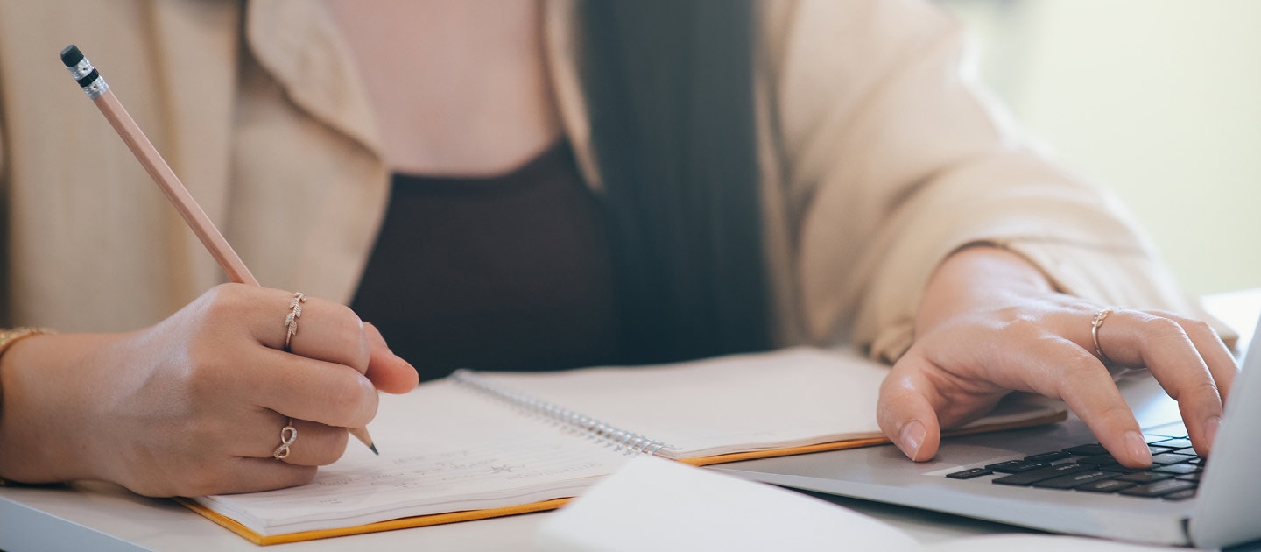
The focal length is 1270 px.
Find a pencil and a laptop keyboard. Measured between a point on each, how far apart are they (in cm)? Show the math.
Pencil: pixel (164, 177), depth ≈ 44.4 cm
Laptop keyboard: pixel (1102, 470), depth ≈ 43.2 cm
Gap across the image ≈ 33.9 cm
Depth gap = 44.4 - 43.2 = 1.2 cm
Distance = sqrt(gap across the image^2 + depth gap^2) = sqrt(33.9^2 + 1.2^2) = 33.9 cm
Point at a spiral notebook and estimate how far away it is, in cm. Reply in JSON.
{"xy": [573, 436], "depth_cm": 51.4}
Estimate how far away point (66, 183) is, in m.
0.69
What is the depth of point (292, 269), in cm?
75.3
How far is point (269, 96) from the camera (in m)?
0.74
